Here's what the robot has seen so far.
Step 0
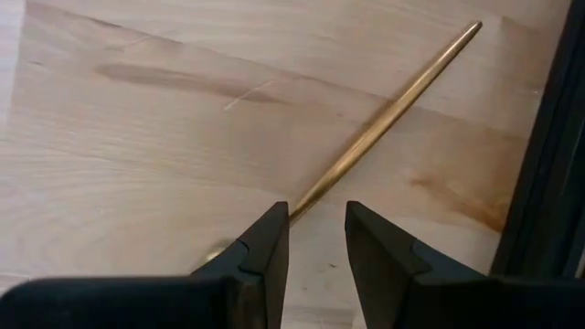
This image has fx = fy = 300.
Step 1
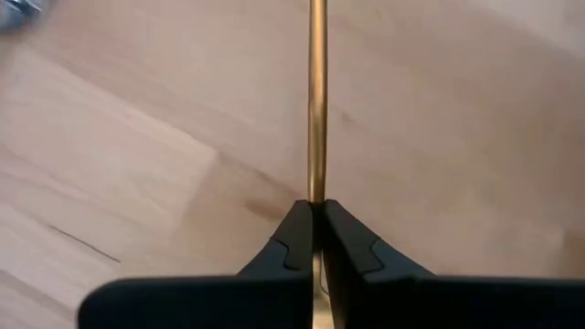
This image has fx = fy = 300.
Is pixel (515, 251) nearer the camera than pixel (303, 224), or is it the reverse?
pixel (303, 224)
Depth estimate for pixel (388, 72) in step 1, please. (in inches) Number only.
6.1
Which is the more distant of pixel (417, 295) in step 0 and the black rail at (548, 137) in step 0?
black rail at (548, 137) in step 0
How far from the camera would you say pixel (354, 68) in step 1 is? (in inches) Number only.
6.1
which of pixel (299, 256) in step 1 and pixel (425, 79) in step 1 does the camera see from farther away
pixel (425, 79) in step 1
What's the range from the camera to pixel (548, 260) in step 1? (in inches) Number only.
5.8
